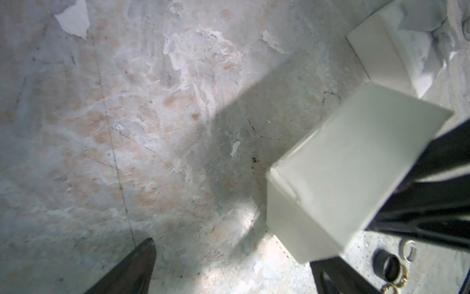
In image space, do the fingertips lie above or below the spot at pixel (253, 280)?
above
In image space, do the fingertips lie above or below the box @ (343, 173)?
below
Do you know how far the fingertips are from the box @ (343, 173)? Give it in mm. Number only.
68
